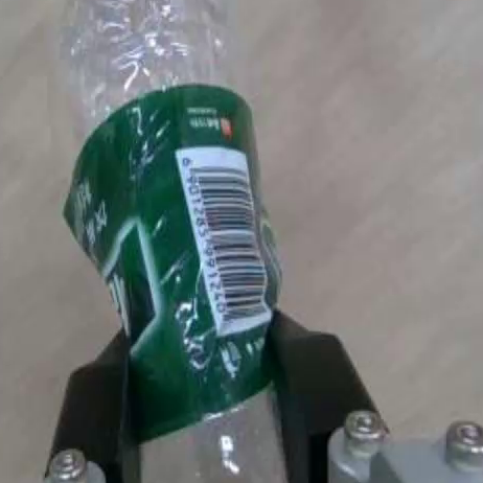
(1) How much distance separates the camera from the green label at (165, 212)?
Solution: about 11.4 centimeters
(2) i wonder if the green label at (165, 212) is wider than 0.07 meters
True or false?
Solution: false
